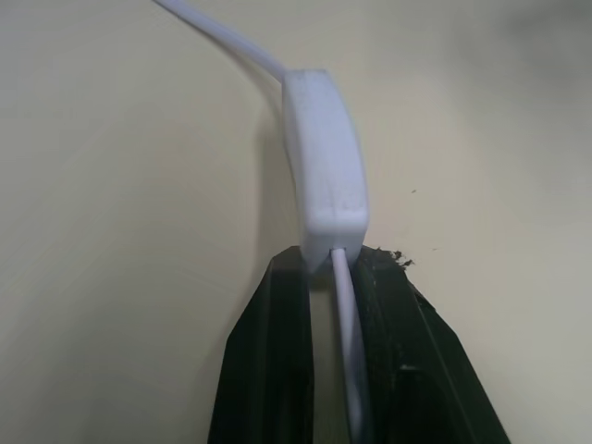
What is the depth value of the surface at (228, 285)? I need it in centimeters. 10.1 cm
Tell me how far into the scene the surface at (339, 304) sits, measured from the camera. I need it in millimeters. 77 mm
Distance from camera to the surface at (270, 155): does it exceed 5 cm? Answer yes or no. yes
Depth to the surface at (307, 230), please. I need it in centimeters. 8.1 cm
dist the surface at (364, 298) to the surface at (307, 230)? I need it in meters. 0.019 m
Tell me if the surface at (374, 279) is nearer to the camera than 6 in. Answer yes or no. yes
